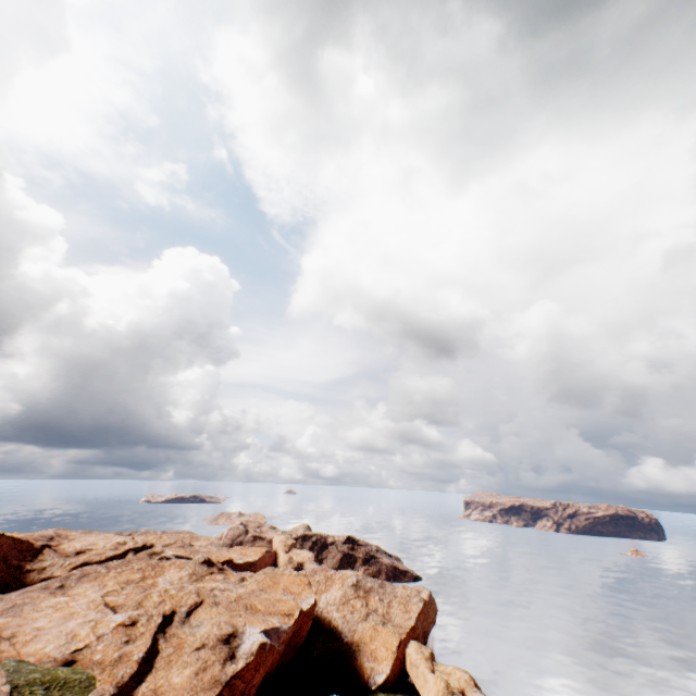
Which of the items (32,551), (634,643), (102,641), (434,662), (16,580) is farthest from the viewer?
(634,643)

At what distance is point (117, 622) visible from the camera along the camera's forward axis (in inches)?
1384

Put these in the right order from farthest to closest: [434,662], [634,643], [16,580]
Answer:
1. [634,643]
2. [16,580]
3. [434,662]

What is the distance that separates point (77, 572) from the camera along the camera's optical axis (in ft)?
164

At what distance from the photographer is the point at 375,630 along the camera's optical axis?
5134 cm

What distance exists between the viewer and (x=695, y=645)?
6412 centimetres

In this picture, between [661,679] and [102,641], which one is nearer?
[102,641]

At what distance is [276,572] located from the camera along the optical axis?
61.0 m

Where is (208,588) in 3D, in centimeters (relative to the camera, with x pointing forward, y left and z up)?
(4666, 1874, -3229)

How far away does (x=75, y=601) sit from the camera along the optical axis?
40.3 metres

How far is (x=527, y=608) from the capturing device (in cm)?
7725

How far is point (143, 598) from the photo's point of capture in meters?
40.4

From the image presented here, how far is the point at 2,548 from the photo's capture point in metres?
52.8

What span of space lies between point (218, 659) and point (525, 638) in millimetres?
59575

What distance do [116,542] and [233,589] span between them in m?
39.1

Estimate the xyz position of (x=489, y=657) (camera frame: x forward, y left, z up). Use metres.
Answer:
(56.03, -22.85, -49.82)

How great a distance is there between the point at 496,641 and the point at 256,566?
47.1 meters

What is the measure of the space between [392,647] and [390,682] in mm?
3650

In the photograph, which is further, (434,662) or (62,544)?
(62,544)

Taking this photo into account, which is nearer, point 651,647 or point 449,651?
point 449,651

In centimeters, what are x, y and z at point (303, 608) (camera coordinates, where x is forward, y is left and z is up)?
(4353, 551, -3258)

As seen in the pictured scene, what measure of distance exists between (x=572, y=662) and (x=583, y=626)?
18.2 m

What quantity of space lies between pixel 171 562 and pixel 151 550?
24.3 feet
